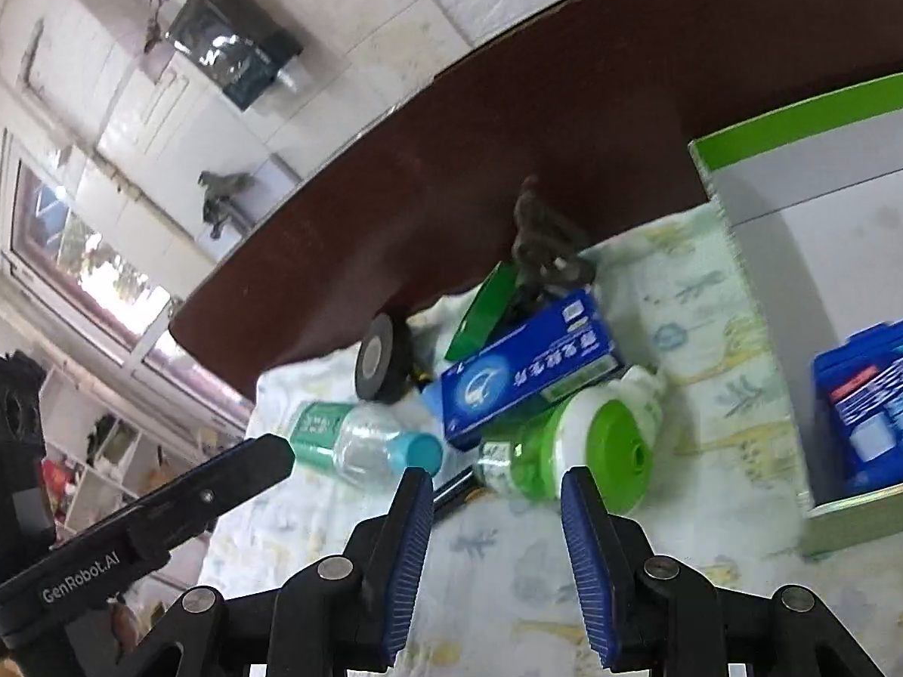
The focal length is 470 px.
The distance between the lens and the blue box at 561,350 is 0.240 m.
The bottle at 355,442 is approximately 0.055 m in width.
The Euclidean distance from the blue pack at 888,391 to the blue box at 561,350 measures 0.160 m.
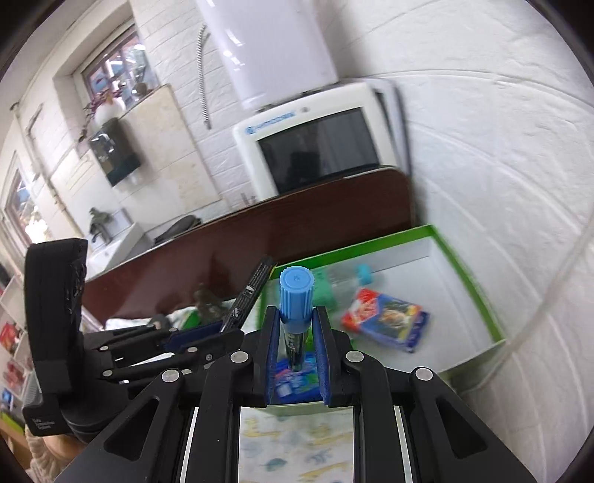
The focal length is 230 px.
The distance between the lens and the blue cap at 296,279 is 0.102 m.
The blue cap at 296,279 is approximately 0.015 m in width.
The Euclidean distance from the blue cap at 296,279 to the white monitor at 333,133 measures 0.260 m.
